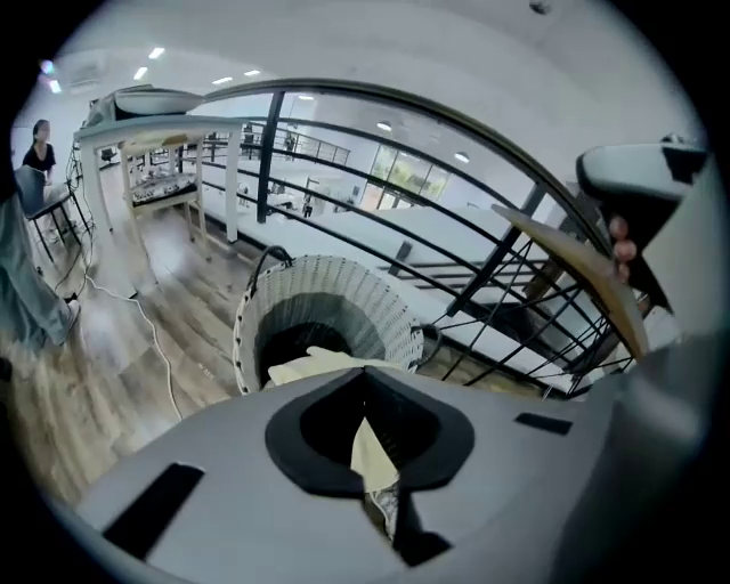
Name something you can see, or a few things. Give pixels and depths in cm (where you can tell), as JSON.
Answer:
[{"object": "black railing", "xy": [493, 267], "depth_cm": 73.6}, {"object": "basket", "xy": [341, 285], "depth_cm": 55.7}, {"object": "cloth", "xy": [373, 459]}]

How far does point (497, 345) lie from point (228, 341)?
1.48 m

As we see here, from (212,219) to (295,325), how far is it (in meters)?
1.20

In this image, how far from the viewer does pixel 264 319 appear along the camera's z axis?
0.40 meters

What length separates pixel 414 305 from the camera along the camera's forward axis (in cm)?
96.1

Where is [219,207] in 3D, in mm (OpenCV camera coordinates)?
(-1113, -617, 1031)

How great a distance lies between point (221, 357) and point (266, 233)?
2.589 feet

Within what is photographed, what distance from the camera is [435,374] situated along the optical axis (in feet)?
2.42

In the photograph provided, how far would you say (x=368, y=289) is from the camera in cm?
52.4

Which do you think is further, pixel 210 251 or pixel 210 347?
pixel 210 251

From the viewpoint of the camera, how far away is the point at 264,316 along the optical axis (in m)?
0.39

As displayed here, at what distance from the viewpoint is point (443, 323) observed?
35.48 inches

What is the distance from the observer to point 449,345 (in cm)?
88.8

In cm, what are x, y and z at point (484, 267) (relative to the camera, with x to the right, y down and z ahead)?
(60.8, -9.5, 75.4)

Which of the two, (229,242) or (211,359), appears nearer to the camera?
(211,359)

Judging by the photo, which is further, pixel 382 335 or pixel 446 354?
pixel 446 354

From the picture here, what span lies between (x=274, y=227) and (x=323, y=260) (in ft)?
2.73

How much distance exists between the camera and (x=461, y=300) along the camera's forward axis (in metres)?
0.87
